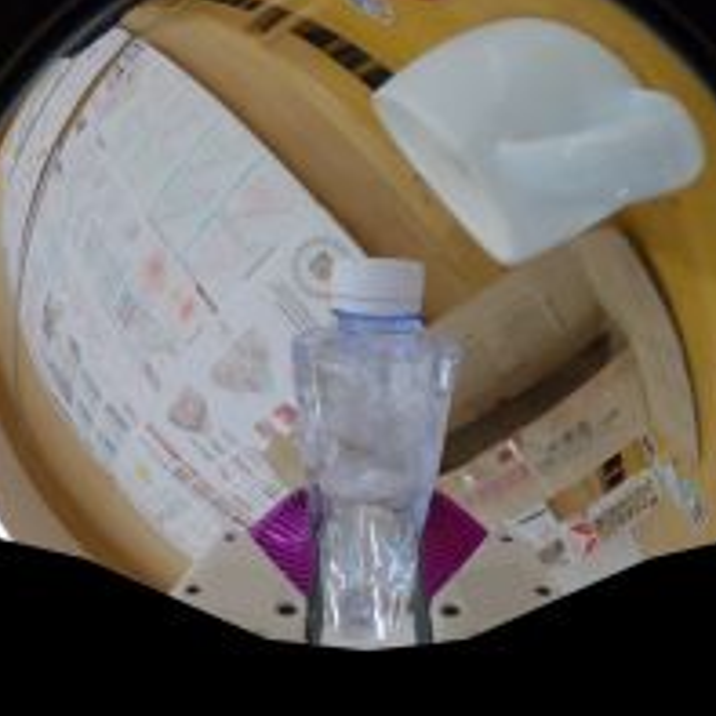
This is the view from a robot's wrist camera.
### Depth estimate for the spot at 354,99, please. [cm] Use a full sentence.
Along the camera's viewing axis, the spot at 354,99 is 31.2 cm out.

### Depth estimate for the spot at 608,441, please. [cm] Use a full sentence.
Along the camera's viewing axis, the spot at 608,441 is 23.3 cm out.

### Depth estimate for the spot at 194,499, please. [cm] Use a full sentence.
Along the camera's viewing axis, the spot at 194,499 is 73.4 cm out.

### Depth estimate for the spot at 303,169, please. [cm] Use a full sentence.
Along the camera's viewing axis, the spot at 303,169 is 38.7 cm out.

